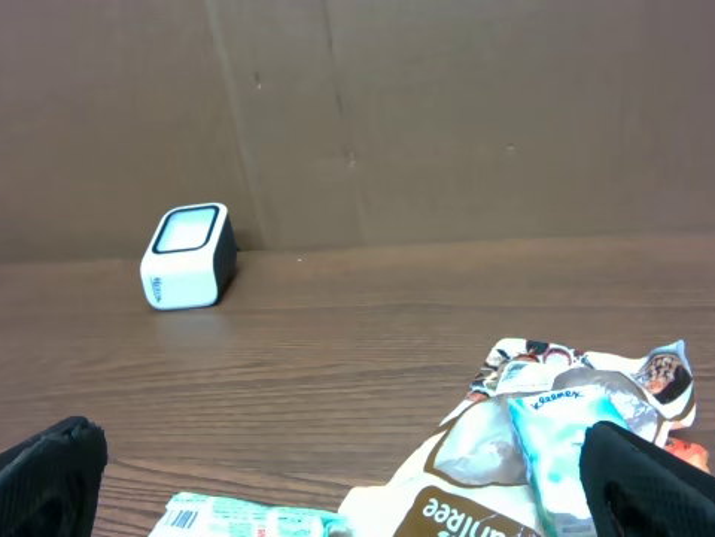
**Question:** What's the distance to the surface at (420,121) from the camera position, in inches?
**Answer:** 22 inches from the camera.

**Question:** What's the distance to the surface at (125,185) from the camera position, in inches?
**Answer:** 28 inches from the camera.

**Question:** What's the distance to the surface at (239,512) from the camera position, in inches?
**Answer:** 10 inches from the camera.

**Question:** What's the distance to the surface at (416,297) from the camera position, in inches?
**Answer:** 20 inches from the camera.

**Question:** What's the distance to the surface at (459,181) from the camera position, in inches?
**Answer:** 23 inches from the camera.

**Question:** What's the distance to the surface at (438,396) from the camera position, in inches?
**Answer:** 15 inches from the camera.

